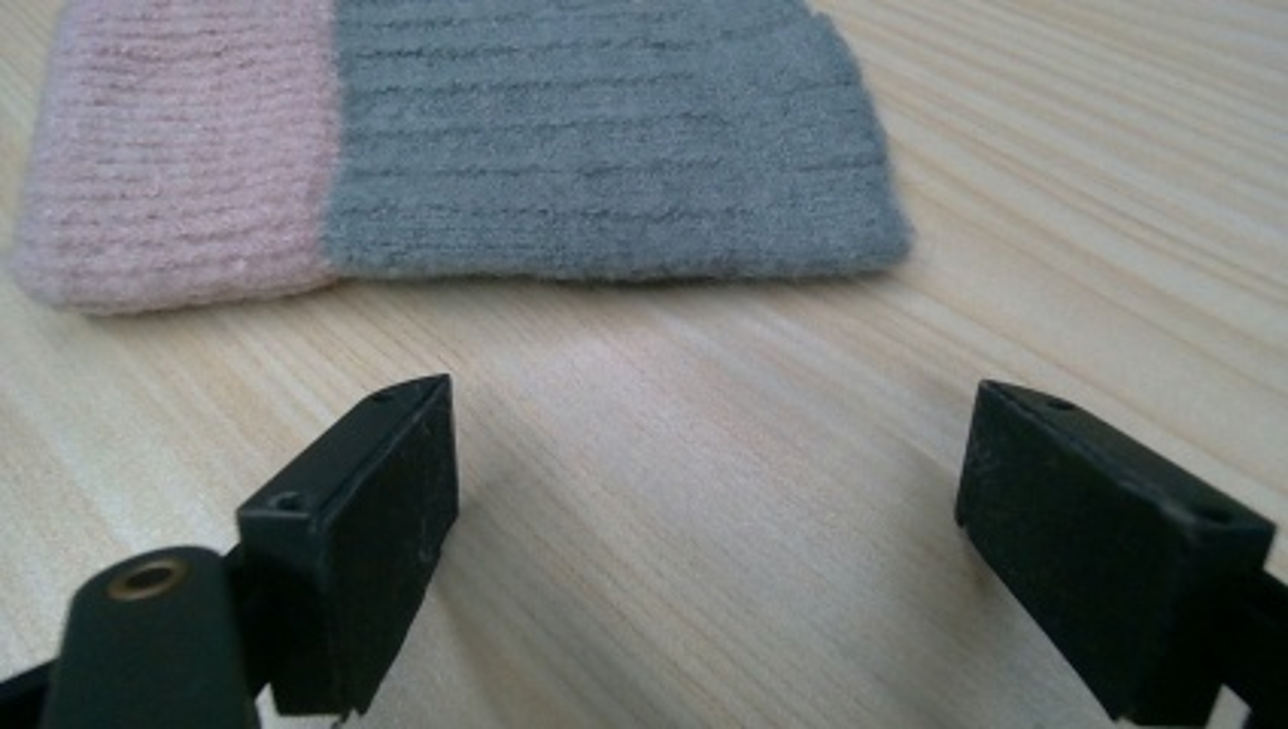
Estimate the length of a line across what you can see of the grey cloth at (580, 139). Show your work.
Actual size ≈ 11.6 cm
Opposite edges: (344, 139), (882, 139)
Size in pixels = 882 - 344 = 538 px
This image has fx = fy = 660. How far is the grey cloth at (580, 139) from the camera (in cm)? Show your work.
Distance = focal length · actual size / size in pixels = 660 · 11.6 / 538 = 14.2 cm
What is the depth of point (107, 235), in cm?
12.9
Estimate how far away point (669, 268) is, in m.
0.125
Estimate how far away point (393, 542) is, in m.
0.071
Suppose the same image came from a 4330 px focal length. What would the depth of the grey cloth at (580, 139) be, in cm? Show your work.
Distance = focal length · actual size / size in pixels = 4330 · 11.6 / 538 = 93.4 cm
